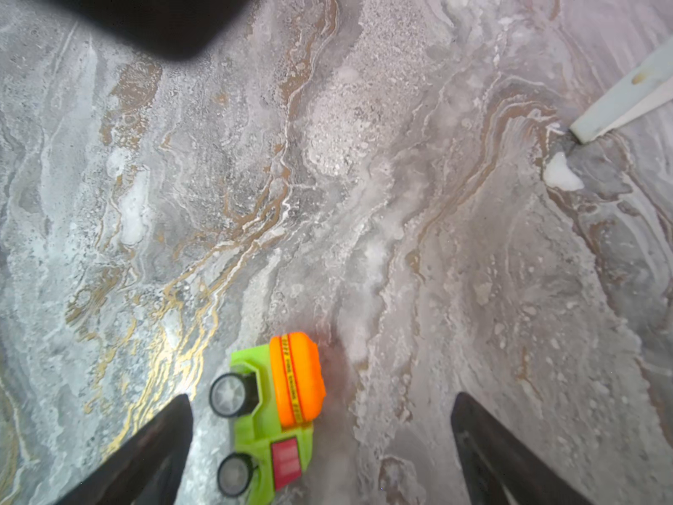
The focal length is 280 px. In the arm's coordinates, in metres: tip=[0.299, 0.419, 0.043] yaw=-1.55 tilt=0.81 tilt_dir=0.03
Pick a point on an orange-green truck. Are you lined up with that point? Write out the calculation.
Orange-green truck: pixel (270, 411)
Spot straight below the gripper: (319, 406)
Offset right in the picture ≈ -0.017 m
Offset up in the picture ≈ -0.002 m
Picture right, in the arm's axes = (cos(yaw), sin(yaw)) = (cos(-1.55), sin(-1.55)) = (0.021, -1.000)
Picture up, in the arm's axes = (-sin(yaw), cos(yaw)) = (1.000, 0.021)
Move = offset right * picture right + offset up * picture up = -0.017 * (0.021, -1.000) + (-0.002) * (1.000, 0.021) = (-0.002, 0.017) m
New position = tip + move = (0.299, 0.419) + (-0.002, 0.017) = (0.297, 0.436) m
Length of the move = sqrt((-0.002)^2 + 0.017^2) = 0.017 m
Lined up (within 0.02 m)? 0.017 < 0.02, so yes
